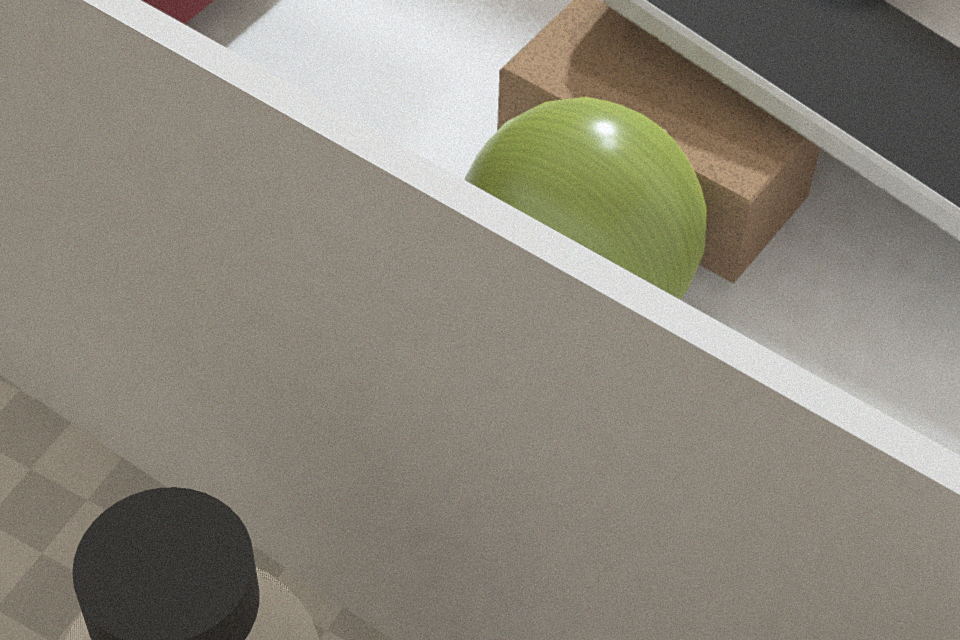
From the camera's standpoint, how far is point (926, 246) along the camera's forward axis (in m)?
0.513

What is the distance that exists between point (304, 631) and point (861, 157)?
219mm

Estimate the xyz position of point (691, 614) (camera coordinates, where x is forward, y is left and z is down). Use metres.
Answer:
(0.339, -0.040, 0.055)

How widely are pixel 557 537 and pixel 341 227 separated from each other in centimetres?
7.6

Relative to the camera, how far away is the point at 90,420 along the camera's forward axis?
0.465m

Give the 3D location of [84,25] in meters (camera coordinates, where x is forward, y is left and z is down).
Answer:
(0.332, 0.072, -0.054)

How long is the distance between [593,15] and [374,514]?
0.610 ft

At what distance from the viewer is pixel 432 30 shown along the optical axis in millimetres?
563

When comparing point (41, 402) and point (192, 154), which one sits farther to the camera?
point (41, 402)

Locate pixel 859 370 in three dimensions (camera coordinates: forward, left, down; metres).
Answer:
(0.486, -0.102, 0.014)

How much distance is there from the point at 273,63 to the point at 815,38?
0.163 metres

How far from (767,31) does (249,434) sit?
7.56 inches

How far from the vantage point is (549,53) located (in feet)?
1.667

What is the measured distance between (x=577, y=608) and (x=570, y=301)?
95 millimetres

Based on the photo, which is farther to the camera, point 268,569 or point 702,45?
point 702,45

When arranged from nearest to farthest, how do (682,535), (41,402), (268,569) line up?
(682,535), (268,569), (41,402)

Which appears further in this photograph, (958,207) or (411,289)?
(958,207)

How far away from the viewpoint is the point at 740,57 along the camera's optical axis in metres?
0.488

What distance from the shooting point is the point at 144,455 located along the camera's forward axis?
0.458 metres

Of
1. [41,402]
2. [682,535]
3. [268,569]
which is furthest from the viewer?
[41,402]

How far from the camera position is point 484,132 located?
537 millimetres

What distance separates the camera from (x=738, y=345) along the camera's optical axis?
28.1 cm

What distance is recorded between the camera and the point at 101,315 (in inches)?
16.36
